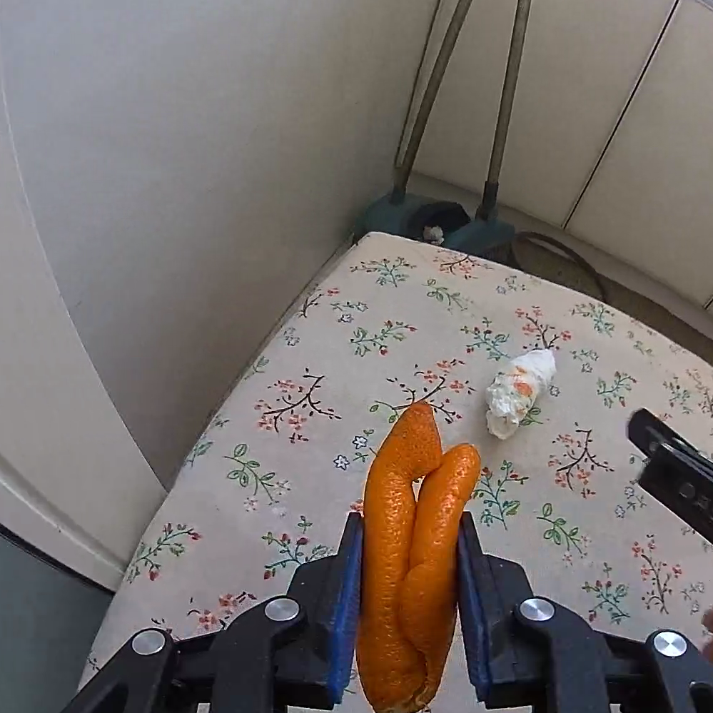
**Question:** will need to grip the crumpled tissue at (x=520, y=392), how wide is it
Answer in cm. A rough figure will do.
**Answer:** around 3 centimetres

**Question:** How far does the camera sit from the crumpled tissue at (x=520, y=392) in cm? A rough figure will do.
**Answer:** around 28 centimetres

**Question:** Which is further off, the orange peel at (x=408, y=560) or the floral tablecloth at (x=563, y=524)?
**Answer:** the floral tablecloth

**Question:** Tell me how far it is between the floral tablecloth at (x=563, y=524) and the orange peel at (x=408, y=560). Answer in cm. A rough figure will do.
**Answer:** around 21 centimetres

